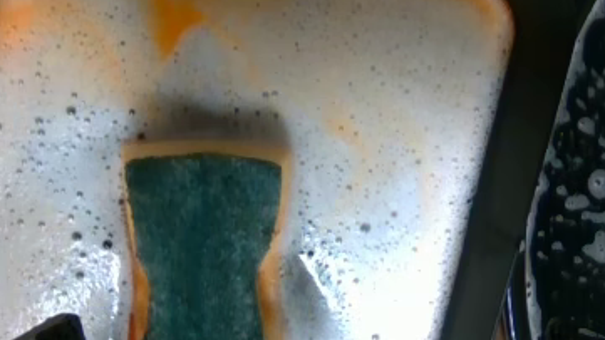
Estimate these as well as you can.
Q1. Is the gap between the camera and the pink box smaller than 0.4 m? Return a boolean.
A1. I don't see a pink box.

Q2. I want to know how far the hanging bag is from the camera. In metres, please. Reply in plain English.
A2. I can't spot any hanging bag.

Q3. Give a pixel on the green sponge, and its distance along the optical axis in metres.
A3. (203, 277), 0.172 m

Q4. What's the depth of point (389, 211) in this frame? In metres, please. Reply in plain English.
A4. Depth: 0.195 m.

